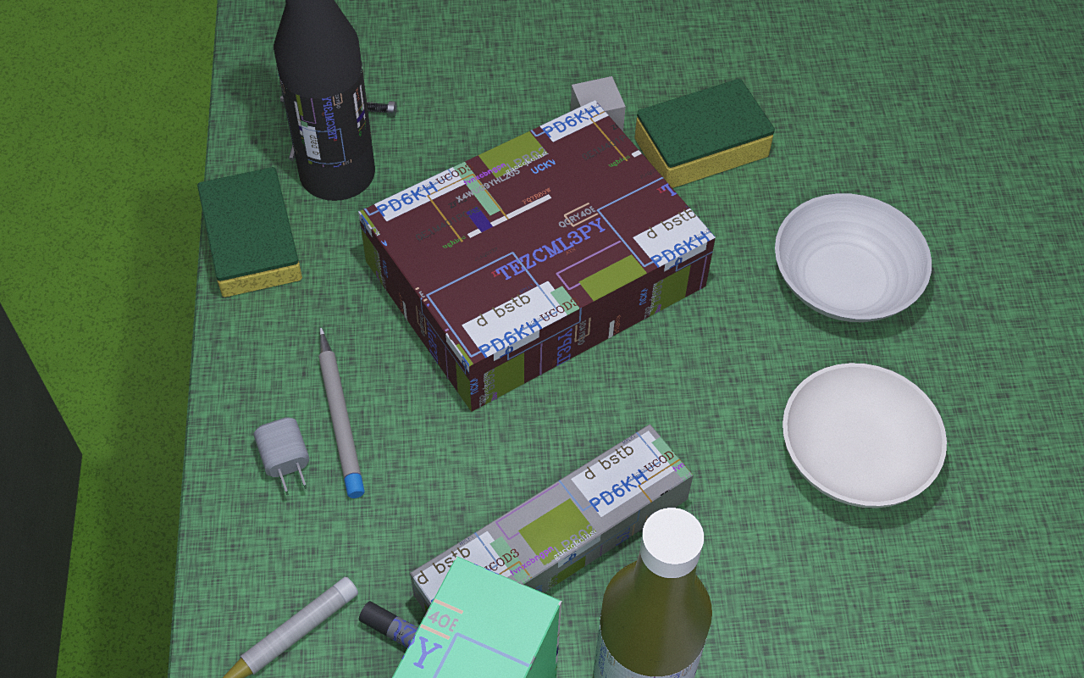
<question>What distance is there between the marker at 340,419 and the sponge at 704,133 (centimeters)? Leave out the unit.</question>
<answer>36.2</answer>
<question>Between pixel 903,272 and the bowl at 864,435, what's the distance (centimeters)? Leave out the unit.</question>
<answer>14.2</answer>
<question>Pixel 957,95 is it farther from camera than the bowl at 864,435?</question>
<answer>Yes.</answer>
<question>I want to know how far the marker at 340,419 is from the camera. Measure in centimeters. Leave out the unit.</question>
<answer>97.1</answer>
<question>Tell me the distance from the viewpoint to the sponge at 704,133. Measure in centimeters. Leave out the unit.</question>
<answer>109.1</answer>
